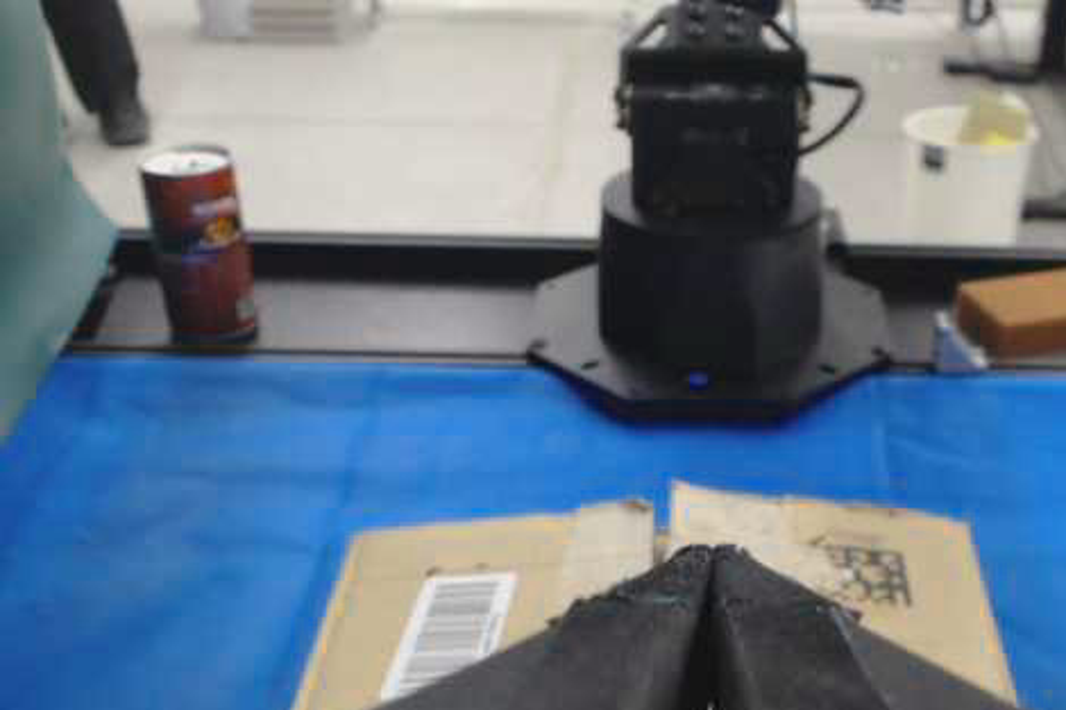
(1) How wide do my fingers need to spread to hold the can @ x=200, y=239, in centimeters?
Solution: About 5.4cm, judging by the image.
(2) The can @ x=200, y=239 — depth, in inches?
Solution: Roughly 33.4in.
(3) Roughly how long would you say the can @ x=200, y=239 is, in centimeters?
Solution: Maybe 11.8cm.
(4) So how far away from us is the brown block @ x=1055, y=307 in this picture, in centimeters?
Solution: Roughly 85.1cm.
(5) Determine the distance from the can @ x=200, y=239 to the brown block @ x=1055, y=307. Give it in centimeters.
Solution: Roughly 50.6cm in a straight line.
